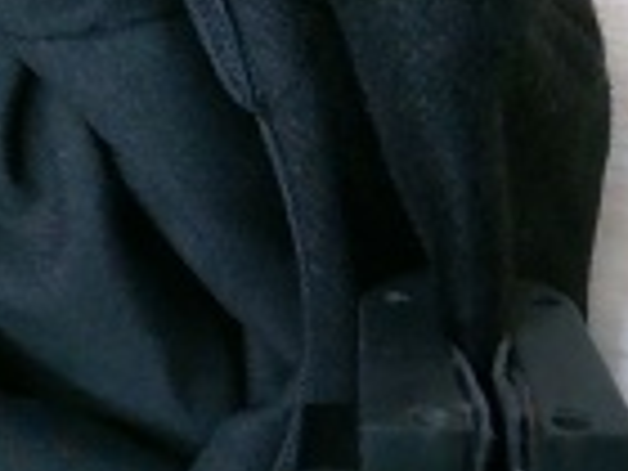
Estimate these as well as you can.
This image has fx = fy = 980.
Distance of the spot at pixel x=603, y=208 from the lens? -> 0.149 m
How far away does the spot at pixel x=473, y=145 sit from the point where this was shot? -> 0.096 m
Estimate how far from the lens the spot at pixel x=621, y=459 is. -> 0.075 m
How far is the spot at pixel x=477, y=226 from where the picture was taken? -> 0.097 m
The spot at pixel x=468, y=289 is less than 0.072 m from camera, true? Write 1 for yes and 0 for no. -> 0
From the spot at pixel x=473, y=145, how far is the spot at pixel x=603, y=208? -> 0.060 m
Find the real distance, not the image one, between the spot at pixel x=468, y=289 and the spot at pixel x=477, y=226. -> 0.006 m
